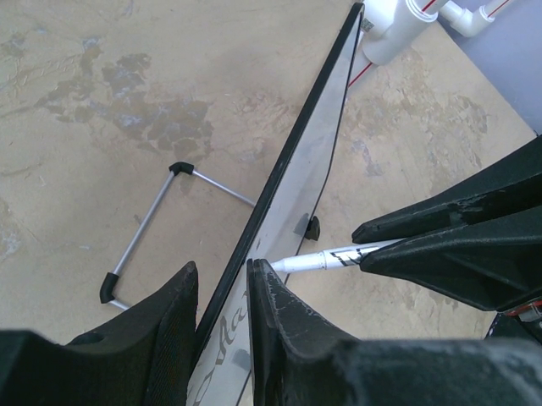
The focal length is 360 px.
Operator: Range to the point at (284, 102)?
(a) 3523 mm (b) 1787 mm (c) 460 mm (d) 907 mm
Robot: (c)
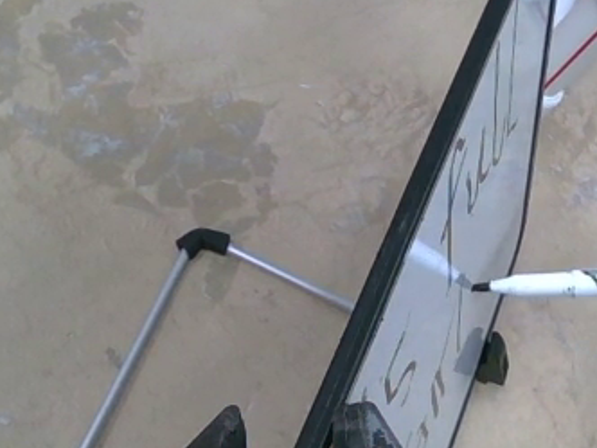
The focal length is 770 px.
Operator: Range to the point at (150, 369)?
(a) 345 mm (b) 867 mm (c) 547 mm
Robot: (a)
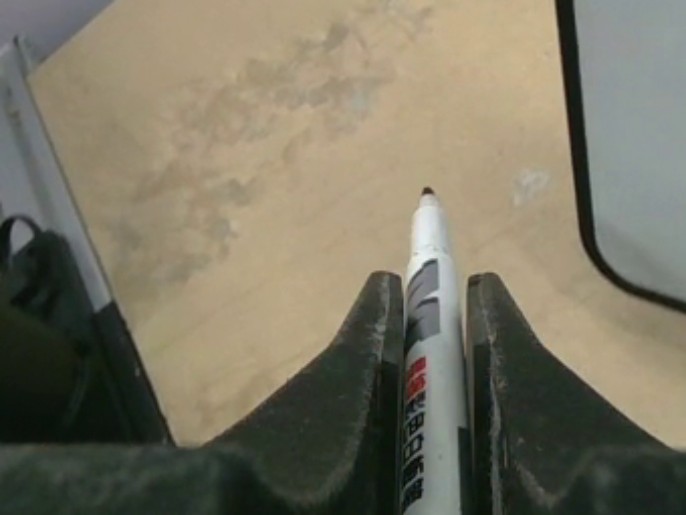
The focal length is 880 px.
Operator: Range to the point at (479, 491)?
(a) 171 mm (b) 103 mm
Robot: (b)
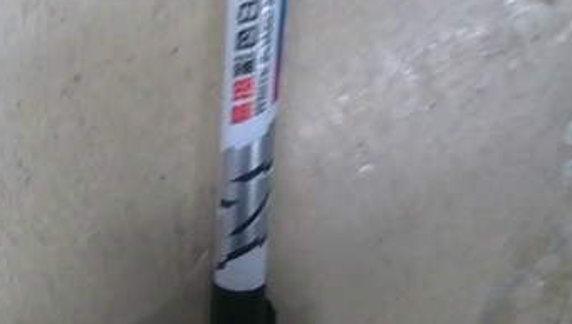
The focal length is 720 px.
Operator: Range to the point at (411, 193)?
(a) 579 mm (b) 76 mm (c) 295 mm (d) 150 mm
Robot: (d)
